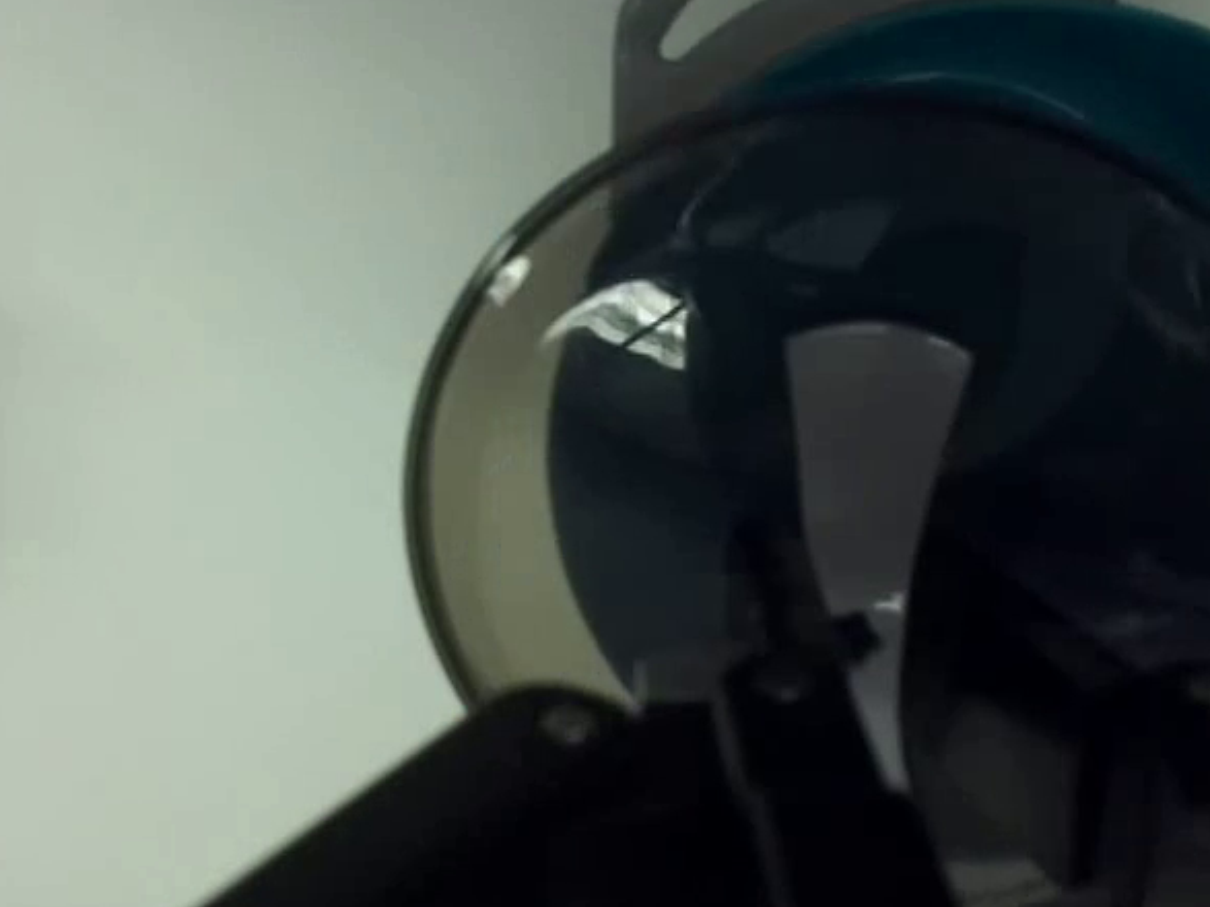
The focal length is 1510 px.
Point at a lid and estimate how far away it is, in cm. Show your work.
Pixel: (864, 345)
Endpoints: (897, 97), (900, 668)
Apparent size = √((900 − 897)² + (668 − 97)²) = 571 px
Physical size ≈ 6.2 cm
Depth = focal length × physical size ÷ apparent size = 1510 × 6.2 ÷ 571 = 16.4 cm
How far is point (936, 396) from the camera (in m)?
0.167
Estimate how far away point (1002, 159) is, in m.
0.161
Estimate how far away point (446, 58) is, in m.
0.263
